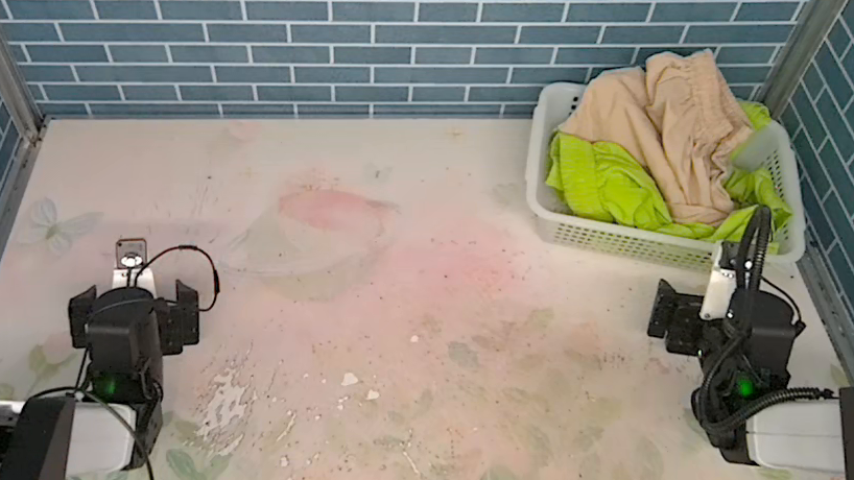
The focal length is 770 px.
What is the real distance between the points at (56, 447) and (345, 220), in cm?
65.2
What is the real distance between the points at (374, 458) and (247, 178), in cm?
47.3
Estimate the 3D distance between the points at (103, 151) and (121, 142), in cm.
3.2
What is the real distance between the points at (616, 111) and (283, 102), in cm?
52.8
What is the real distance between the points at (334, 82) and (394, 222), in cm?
26.9
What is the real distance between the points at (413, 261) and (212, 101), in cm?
45.2
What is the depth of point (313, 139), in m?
1.226
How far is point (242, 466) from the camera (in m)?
0.889
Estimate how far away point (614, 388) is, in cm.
96.7
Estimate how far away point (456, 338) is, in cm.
99.3
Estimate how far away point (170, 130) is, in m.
1.249
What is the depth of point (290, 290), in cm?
104.5
